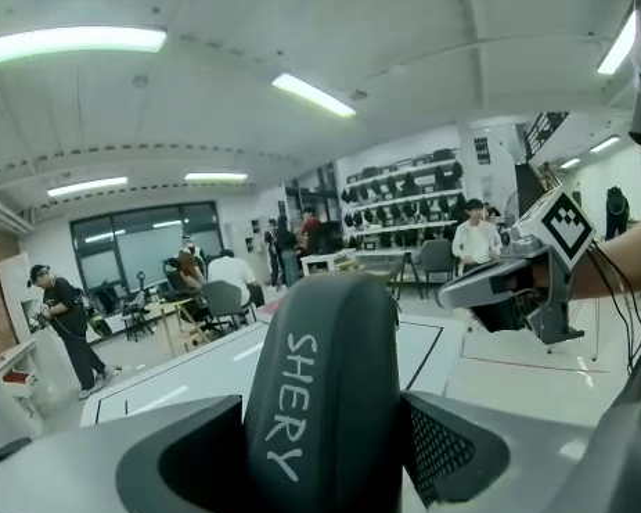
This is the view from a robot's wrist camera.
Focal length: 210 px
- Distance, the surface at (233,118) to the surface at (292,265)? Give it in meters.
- I get 2.625 m.
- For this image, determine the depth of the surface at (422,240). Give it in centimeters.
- Looks like 305.3 cm.
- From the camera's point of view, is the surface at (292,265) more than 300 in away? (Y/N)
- N
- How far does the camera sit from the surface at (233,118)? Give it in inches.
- Roughly 104.1 in.
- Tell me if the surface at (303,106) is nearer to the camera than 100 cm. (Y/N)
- N
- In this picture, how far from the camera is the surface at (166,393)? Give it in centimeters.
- It's about 33.7 cm away.
